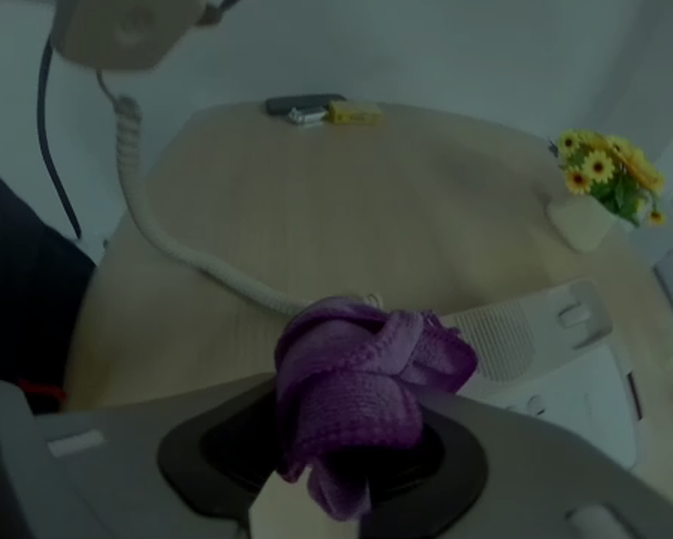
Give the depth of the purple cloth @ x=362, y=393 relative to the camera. approx. 67 millimeters
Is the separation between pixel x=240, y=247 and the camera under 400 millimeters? yes
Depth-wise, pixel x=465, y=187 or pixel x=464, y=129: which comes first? pixel x=465, y=187
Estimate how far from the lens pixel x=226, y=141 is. approx. 319 millimeters
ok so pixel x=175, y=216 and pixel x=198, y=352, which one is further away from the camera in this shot pixel x=175, y=216
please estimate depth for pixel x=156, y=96 approx. 344 millimeters
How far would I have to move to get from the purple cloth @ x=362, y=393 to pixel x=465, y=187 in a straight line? approx. 326 millimeters
